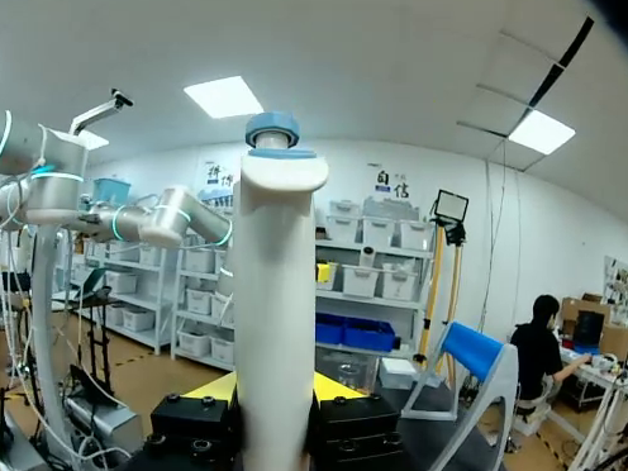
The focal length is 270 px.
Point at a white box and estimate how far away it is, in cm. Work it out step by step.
Pixel: (360, 279)
Opposite edges: (344, 279), (377, 283)
Size in pixels = sqrt((377 - 344)^2 + (283 - 279)^2) = 33 px
Actual size: about 26.2 cm
Depth = focal length * actual size / size in pixels = 270 * 26.2 / 33 = 214.4 cm
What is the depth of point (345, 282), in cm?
205.2
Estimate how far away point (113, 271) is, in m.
3.123
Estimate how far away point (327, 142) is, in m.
2.696
